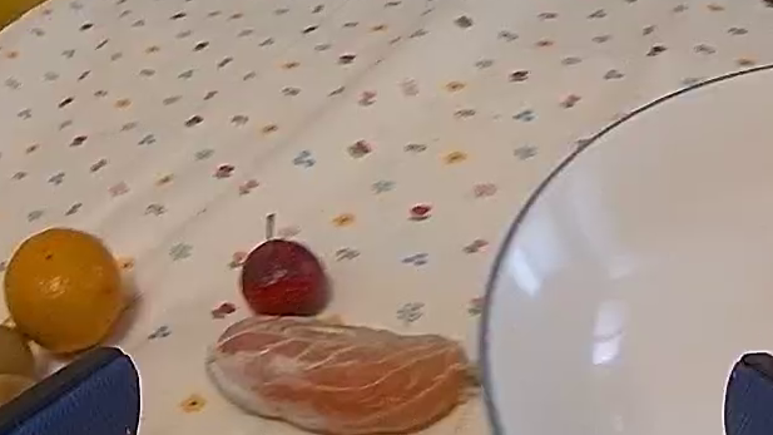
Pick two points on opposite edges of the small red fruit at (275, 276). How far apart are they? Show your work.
Real span ≈ 2.6 cm
Endpoints: (241, 275), (327, 278)
Span in the image = √((327 - 241)² + (278 - 275)²) = 86 px
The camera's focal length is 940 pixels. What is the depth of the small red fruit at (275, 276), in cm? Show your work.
Depth = focal length × real span / span in the image = 940 × 2.6 / 86 = 28.4 cm
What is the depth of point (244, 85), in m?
0.409
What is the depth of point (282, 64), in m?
0.423
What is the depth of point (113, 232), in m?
0.330
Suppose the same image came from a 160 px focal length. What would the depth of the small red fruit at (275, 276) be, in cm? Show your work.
Depth = focal length × real span / span in the image = 160 × 2.6 / 86 = 4.8 cm
